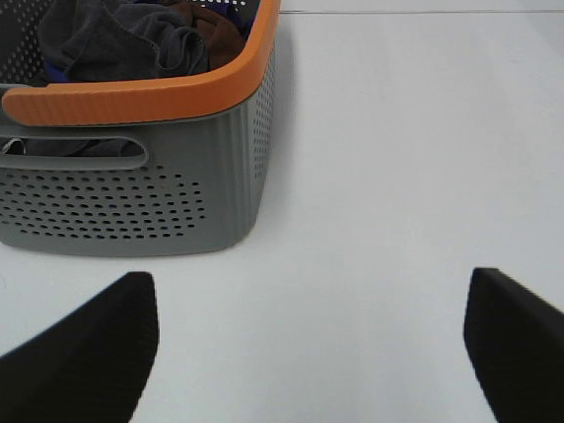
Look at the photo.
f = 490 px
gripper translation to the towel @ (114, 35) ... Left 17 centimeters, up 3 centimeters, forward 36 centimeters
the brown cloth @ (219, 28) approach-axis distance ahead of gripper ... 42 centimeters
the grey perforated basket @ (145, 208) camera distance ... 36 centimeters
